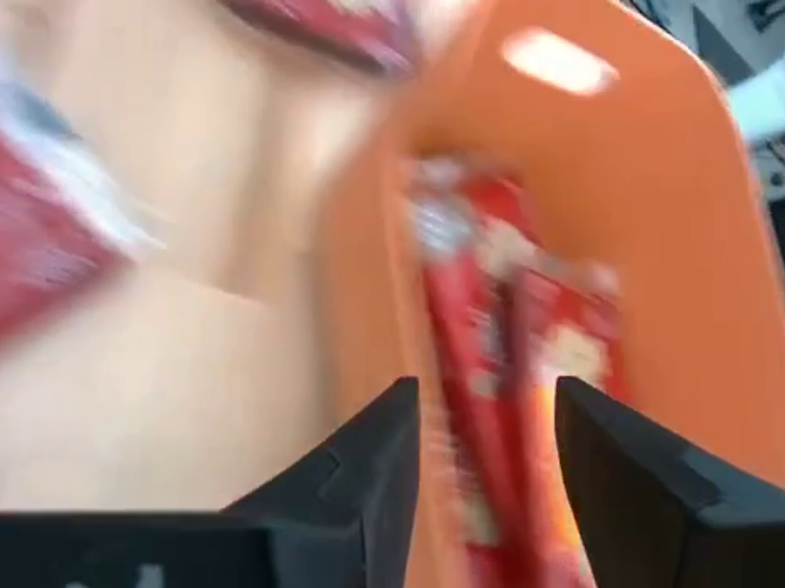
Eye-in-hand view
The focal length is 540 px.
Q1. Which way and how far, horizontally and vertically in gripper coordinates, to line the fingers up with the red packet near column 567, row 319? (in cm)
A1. 4.3 right, then 3.5 down

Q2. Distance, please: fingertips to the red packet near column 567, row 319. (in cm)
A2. 13.7

